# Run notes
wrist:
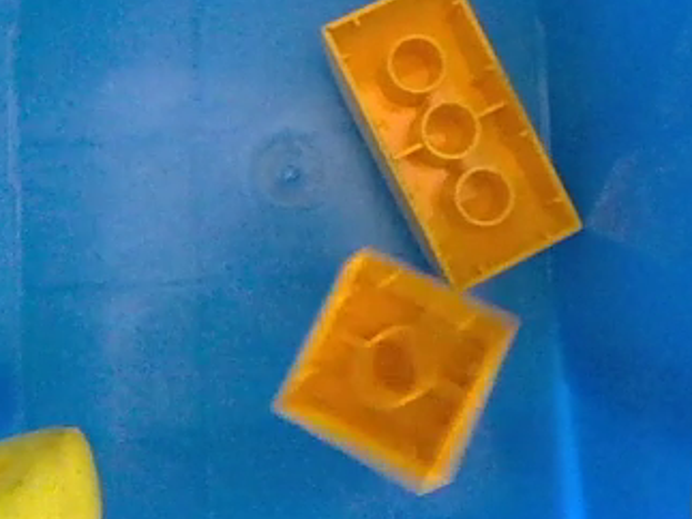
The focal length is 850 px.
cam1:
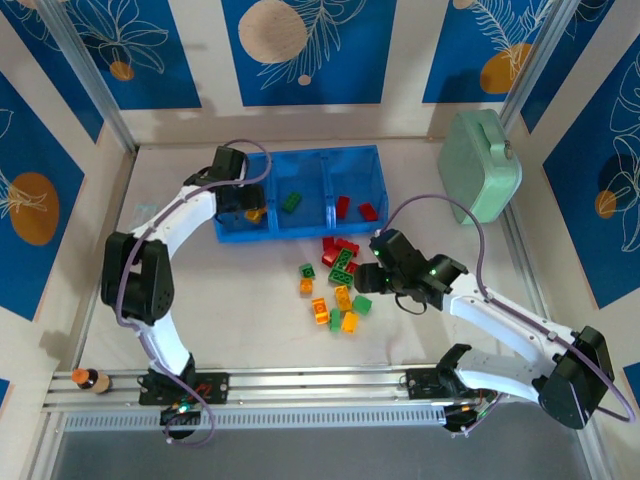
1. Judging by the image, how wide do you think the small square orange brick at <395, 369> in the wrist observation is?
34 mm
